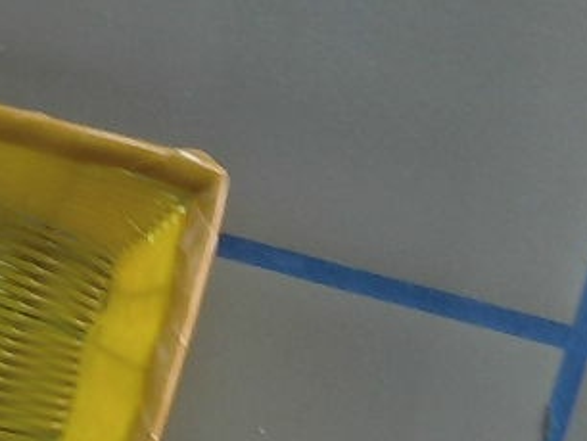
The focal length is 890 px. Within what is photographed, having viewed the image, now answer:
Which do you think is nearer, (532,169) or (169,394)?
(169,394)

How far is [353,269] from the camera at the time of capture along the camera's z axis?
1.193ft

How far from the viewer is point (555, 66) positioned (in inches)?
14.86

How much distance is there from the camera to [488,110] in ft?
1.23

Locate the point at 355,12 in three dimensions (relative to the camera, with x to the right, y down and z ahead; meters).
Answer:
(0.025, -0.084, 0.374)

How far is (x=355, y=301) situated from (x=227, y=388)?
0.206ft

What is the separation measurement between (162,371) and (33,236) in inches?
3.65

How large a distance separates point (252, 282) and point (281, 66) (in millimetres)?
89

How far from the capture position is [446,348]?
0.36 m

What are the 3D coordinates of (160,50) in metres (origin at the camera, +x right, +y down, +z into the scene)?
(-0.055, -0.069, 0.367)

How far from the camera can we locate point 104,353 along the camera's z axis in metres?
0.33

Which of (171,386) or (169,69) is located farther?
(169,69)

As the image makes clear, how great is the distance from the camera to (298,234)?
0.36m

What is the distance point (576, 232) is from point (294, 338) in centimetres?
12.1

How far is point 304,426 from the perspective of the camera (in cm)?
35.6

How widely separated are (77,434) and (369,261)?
0.14 m

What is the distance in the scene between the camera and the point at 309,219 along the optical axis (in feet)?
1.20

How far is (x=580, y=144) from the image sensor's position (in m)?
0.38

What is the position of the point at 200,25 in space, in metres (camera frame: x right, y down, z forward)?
(-0.038, -0.079, 0.369)

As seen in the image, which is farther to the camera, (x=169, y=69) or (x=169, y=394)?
(x=169, y=69)
